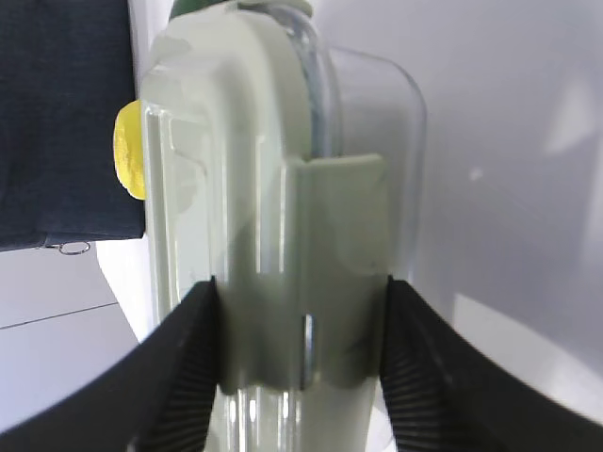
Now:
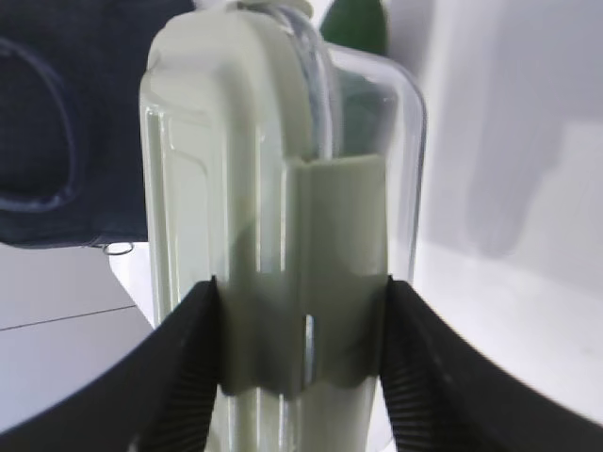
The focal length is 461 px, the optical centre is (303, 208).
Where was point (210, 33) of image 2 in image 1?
moved
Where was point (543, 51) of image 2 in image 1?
[353, 27]
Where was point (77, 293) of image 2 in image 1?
[80, 288]
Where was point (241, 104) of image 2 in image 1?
moved
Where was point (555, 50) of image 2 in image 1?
[361, 25]
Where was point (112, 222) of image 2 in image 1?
[54, 223]
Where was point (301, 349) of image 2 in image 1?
moved
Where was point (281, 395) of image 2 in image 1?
moved
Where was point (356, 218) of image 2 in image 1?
moved
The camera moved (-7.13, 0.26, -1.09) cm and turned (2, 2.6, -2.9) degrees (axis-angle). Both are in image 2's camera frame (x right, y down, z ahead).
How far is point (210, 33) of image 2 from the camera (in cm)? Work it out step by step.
Same point in image 1: it moved, so can't triangulate
Depth ≈ 10.6 cm
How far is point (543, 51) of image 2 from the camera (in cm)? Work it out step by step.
Same point in image 1: (353, 27)
Lens distortion: small
With the camera's turn undone = (353, 27) rotated by (-2, -2.6, 2.9) degrees = (340, 48)
Disparity in x = 340 − 543 = -203 px
Pixels from centre = 340 − 303 = 37 px
Depth = (focal length × move right − pixels from centre × move ahead) / disparity = (461 × (-7.13) − 37 × (-1.09)) / (-203) = (-3286.93 − (-40.33)) / (-203) = -3246.6 / (-203) = 16.0 cm
